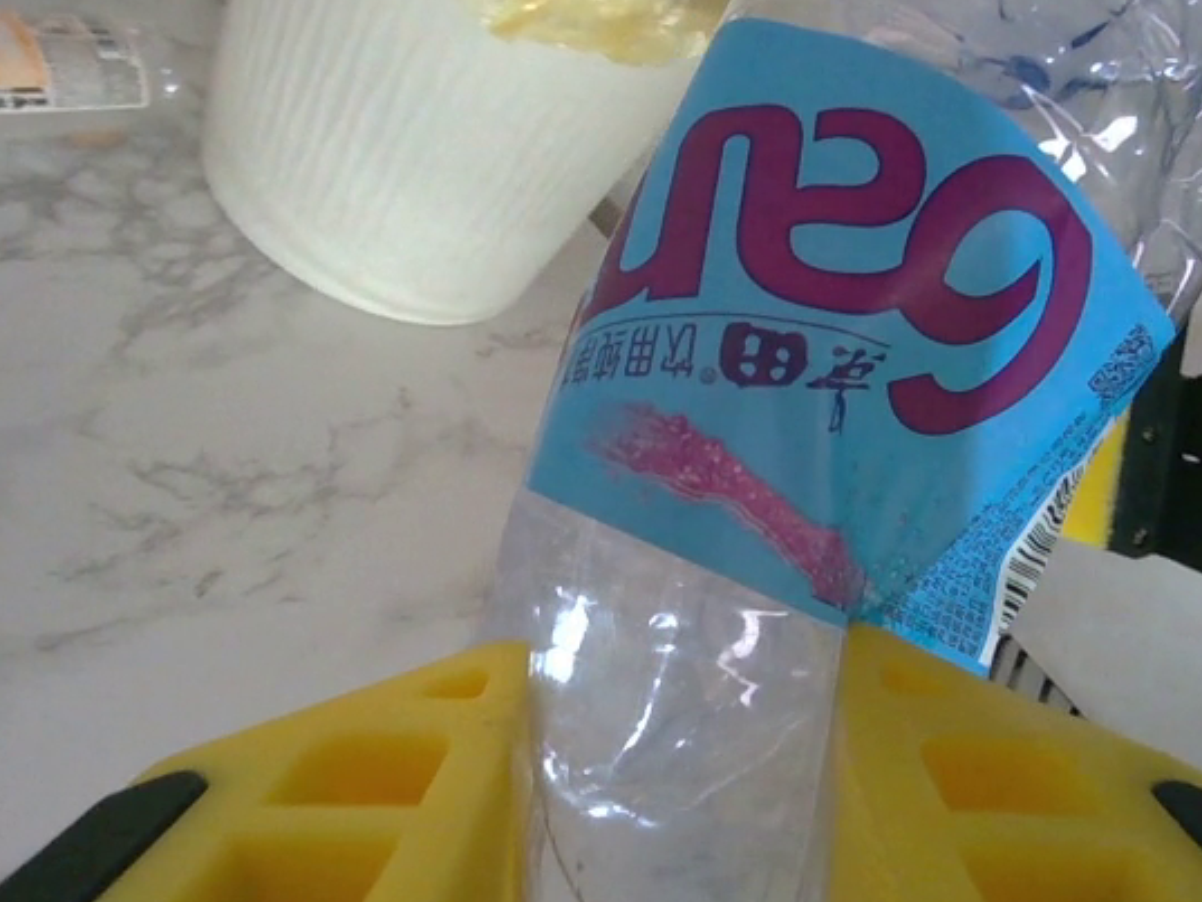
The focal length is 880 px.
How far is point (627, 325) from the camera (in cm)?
8.5
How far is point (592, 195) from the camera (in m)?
0.505
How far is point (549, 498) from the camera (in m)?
0.086
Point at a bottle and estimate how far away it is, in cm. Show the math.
Pixel: (50, 74)
Endpoints: (69, 14), (69, 135)
Apparent span = 135 - 14 = 121 px
True span ≈ 5.7 cm
Depth = focal length · true span / apparent span = 880 · 5.7 / 121 = 41.5 cm
